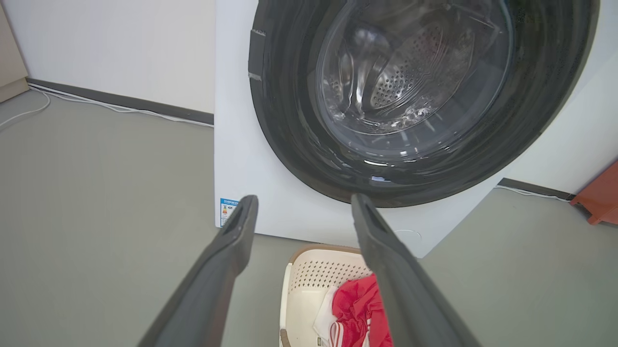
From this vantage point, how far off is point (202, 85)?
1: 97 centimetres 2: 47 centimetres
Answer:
1
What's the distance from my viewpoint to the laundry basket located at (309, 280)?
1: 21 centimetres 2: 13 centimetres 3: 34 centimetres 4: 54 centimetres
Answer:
4
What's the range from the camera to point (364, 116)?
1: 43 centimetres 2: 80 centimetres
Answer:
1
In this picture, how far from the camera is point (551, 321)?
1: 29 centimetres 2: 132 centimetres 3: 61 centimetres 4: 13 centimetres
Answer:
3
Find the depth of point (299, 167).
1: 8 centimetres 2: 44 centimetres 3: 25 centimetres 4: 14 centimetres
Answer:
2
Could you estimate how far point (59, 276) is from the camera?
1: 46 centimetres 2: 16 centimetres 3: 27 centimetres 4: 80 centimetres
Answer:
1
